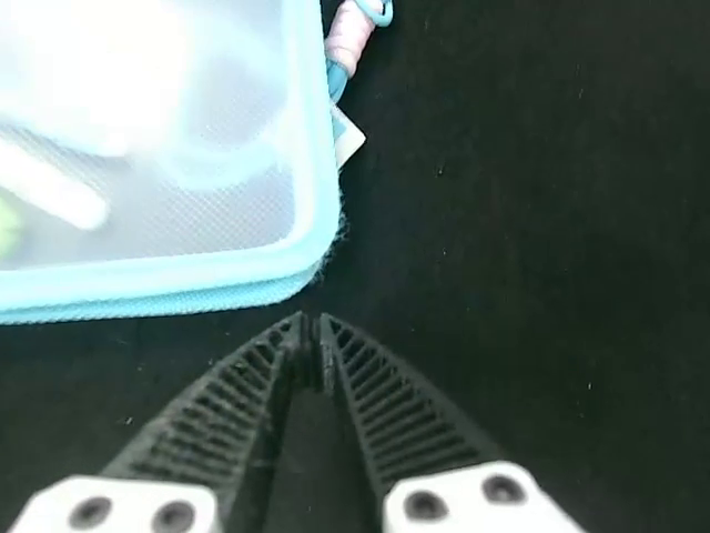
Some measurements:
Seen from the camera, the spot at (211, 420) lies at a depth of 94mm.
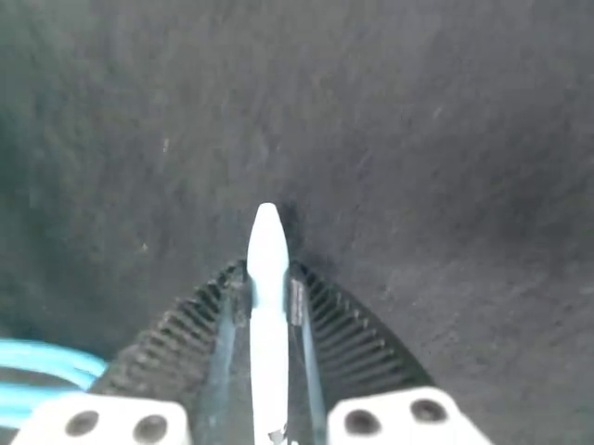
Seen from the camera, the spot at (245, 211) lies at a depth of 122mm.
